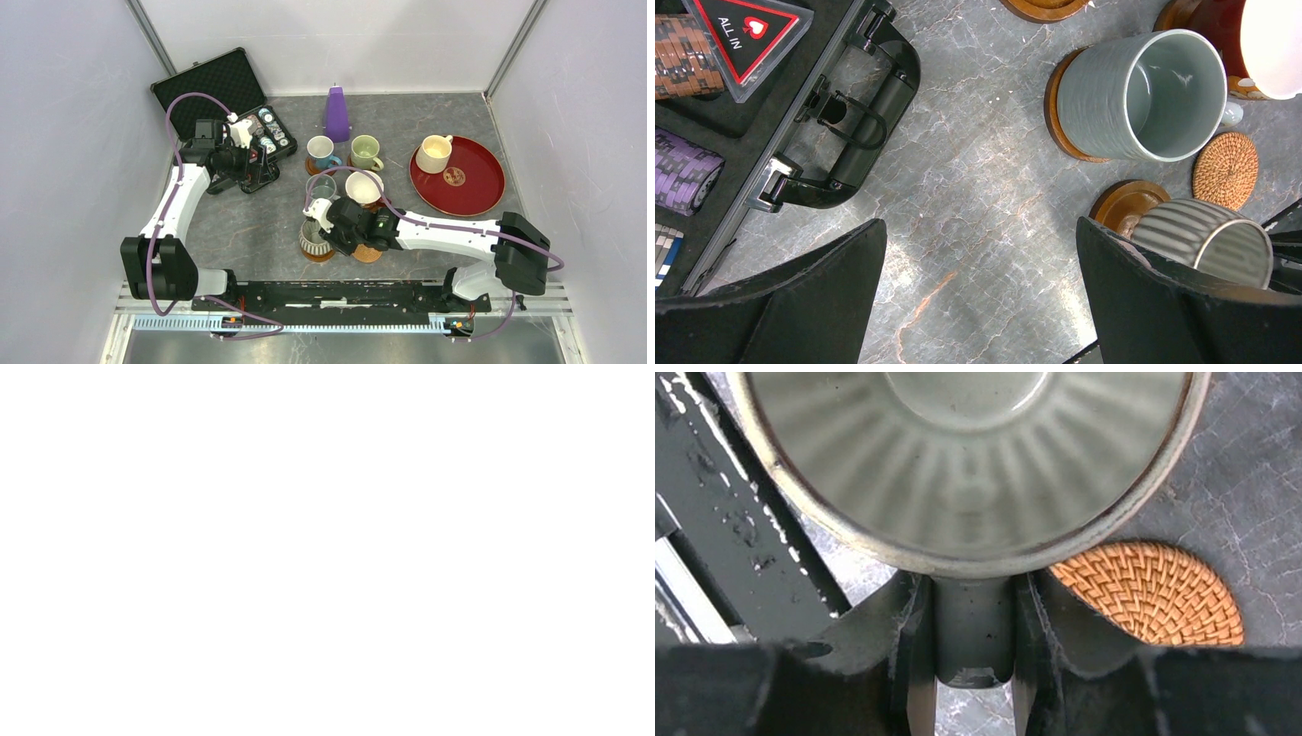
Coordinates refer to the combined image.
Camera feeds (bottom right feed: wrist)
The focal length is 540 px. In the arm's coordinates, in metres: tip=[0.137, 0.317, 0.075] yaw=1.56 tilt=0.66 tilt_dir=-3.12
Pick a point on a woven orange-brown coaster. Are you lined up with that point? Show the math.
Woven orange-brown coaster: pixel (1154, 592)
Going straight down, the gripper lands at: (975, 547)
Gap right in the image ≈ 0.070 m
Gap up in the image ≈ -0.041 m
Image right, in the arm's axes = (cos(yaw), sin(yaw)) = (cos(1.56), sin(1.56)) = (0.011, 1.000)
Image up, in the arm's axes = (-sin(yaw), cos(yaw)) = (-1.000, 0.011)
Move = gap right × image right + gap up × image up = 0.070 × (0.011, 1.000) + (-0.041) × (-1.000, 0.011) = (0.042, 0.070) m
New position = tip + move = (0.137, 0.317) + (0.042, 0.070) = (0.179, 0.387) m
Distance to move = √(0.042² + 0.070²) = 0.082 m
Lined up (within 0.02 m)? 0.082 ≥ 0.02, so no
